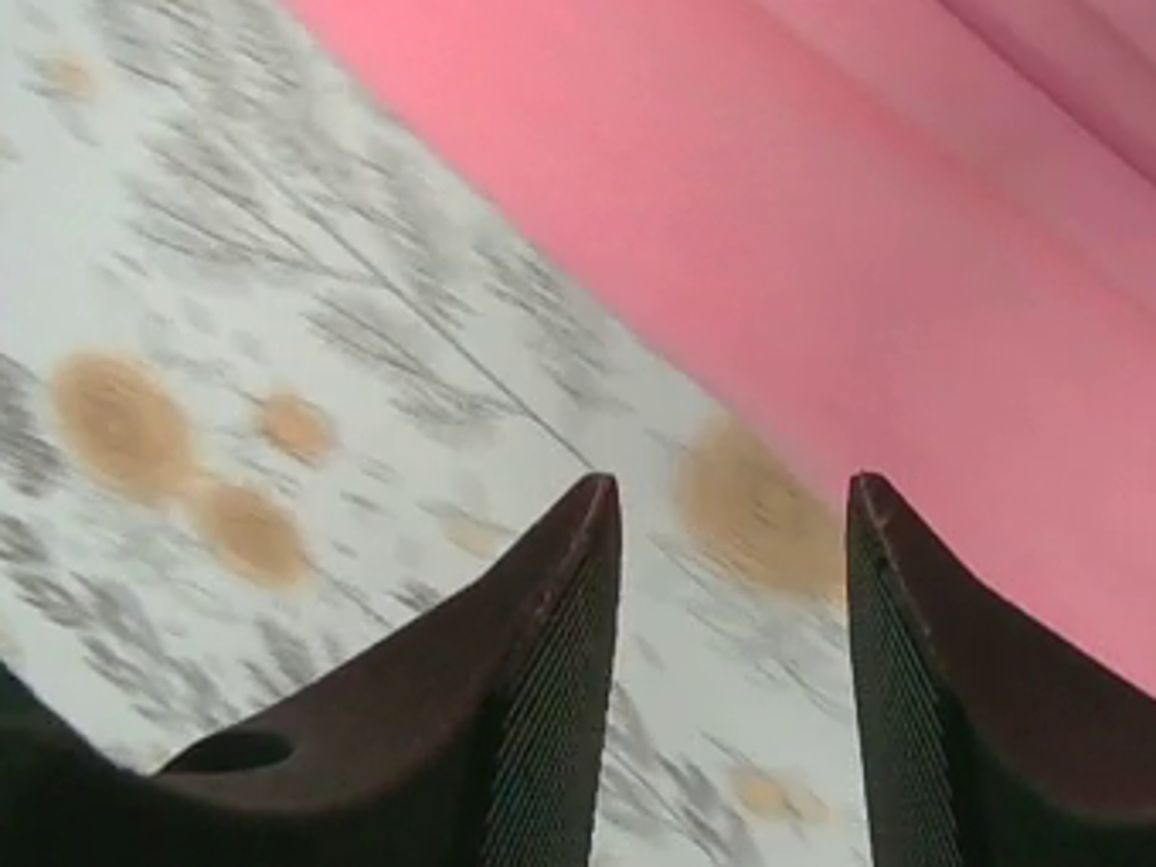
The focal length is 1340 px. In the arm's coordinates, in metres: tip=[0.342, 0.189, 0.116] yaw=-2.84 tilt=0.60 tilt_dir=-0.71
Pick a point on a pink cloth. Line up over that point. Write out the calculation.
Pink cloth: at (1154, 11)
Where the gripper would land: (931, 246)
Offset right in the picture ~ 0.033 m
Offset up in the picture ~ 0.043 m
Picture right, in the arm's axes = (cos(yaw), sin(yaw)) = (cos(-2.84), sin(-2.84)) = (-0.955, -0.297)
Picture up, in the arm's axes = (-sin(yaw), cos(yaw)) = (0.297, -0.955)
Move = offset right * picture right + offset up * picture up = 0.033 * (-0.955, -0.297) + 0.043 * (0.297, -0.955) = (-0.019, -0.051) m
Target = tip + move = (0.342, 0.189) + (-0.019, -0.051) = (0.323, 0.138) m
Length of the move = sqrt((-0.019)**2 + (-0.051)**2) = 0.054 m
Lined up before moving (within 0.02 m)? 0.054 >= 0.02, so no
